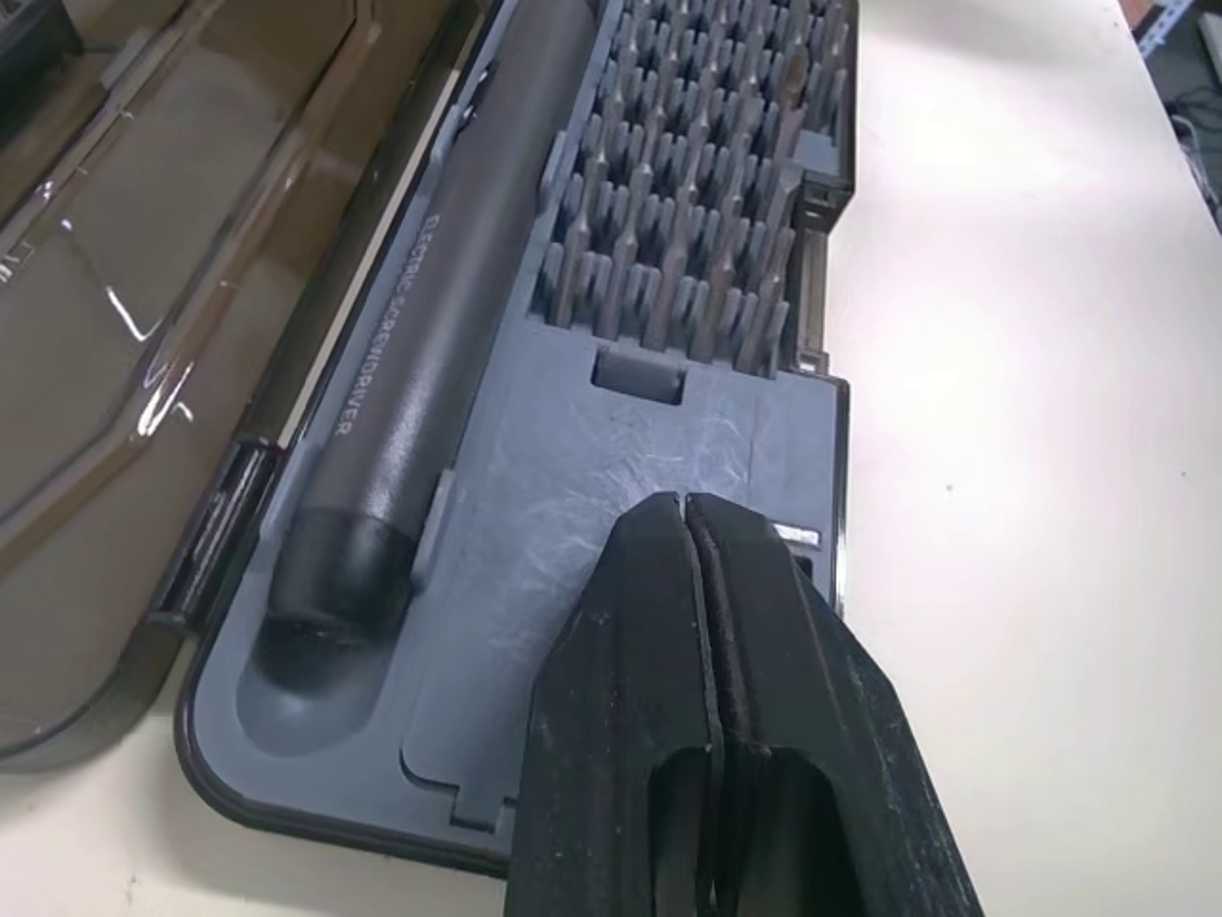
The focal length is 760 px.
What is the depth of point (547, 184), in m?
0.130
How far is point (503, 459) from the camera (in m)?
0.108
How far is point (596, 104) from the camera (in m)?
0.146
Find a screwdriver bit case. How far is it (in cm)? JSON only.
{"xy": [659, 362], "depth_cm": 12.2}
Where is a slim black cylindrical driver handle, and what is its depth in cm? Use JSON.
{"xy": [340, 577], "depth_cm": 9.0}
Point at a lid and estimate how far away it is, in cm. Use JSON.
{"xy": [205, 157], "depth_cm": 14.0}
